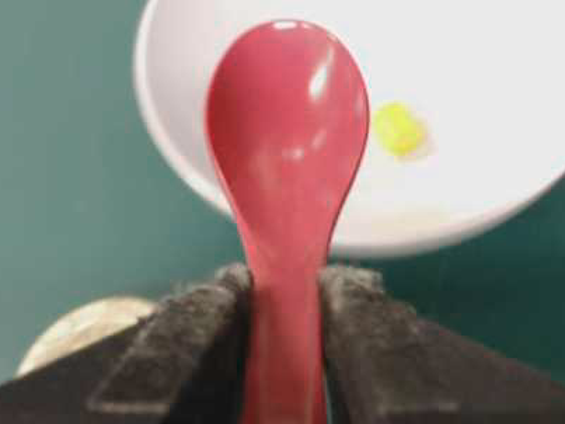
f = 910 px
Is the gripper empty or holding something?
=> The gripper is holding something between its fingers.
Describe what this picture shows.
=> A gripper holds a pink-red spoon above a green surface, with a white bowl containing a small yellow object behind it and a pale round object at the lower left.
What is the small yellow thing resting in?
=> The white bowl
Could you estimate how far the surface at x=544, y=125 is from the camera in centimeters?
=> 30.3 centimeters
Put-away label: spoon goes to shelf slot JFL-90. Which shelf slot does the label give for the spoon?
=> JFL-90
